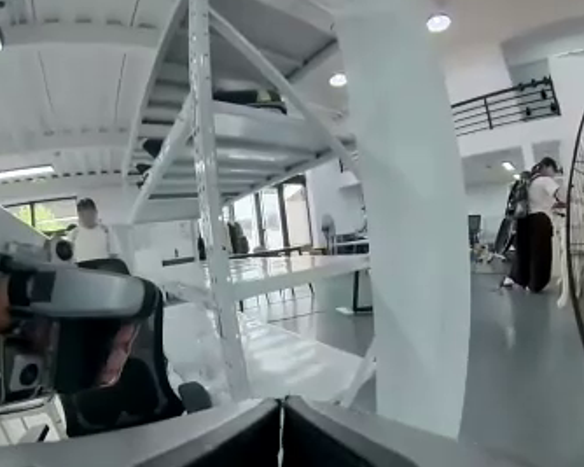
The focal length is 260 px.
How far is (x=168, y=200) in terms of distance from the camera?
4.600ft

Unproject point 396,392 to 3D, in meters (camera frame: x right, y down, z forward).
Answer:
(0.322, 0.477, 0.683)

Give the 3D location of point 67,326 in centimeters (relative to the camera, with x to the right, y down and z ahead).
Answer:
(-13.6, 5.2, 12.4)

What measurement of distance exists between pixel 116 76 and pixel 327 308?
10.918 ft

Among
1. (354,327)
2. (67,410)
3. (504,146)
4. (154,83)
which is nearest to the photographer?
(67,410)

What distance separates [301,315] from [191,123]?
8.944 ft

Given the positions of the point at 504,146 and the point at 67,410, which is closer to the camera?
the point at 67,410

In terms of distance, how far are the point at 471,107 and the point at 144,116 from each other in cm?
602.0

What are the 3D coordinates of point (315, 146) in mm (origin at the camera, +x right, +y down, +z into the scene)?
(87, -324, 962)

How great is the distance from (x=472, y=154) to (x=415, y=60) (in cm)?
539.2

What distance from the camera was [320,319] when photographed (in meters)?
2.757

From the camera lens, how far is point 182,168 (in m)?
0.953

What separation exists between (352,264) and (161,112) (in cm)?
116.5

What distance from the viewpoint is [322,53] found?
0.987 metres

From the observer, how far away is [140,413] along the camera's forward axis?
0.795m

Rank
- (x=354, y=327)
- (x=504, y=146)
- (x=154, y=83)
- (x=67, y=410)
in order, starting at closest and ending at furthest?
(x=67, y=410) → (x=154, y=83) → (x=354, y=327) → (x=504, y=146)

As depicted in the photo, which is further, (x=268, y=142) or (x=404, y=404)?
(x=268, y=142)

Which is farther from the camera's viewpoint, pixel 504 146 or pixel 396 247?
pixel 504 146

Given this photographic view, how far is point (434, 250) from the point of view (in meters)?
0.605

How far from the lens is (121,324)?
0.137 metres

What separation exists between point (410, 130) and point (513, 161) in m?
5.513

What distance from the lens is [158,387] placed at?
0.867 meters

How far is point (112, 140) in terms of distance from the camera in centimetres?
300.5
